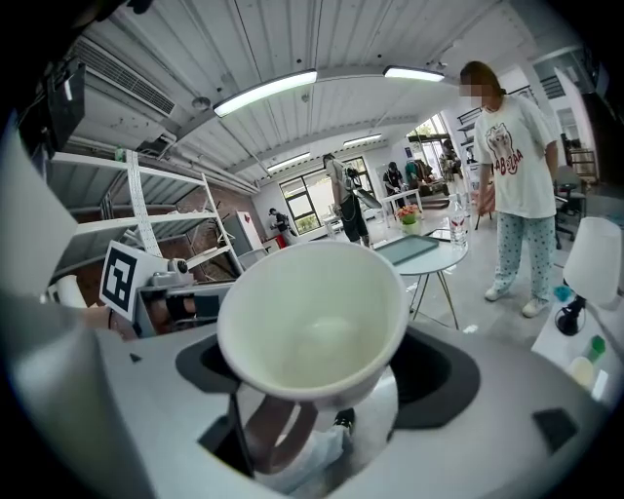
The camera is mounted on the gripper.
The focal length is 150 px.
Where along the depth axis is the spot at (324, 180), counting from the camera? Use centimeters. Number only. 468.2
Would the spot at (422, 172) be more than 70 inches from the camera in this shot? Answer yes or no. Yes
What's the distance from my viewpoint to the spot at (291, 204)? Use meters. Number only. 4.918
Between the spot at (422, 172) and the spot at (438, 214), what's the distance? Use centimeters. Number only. 265.1
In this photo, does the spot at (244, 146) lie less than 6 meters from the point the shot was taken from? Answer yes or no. Yes
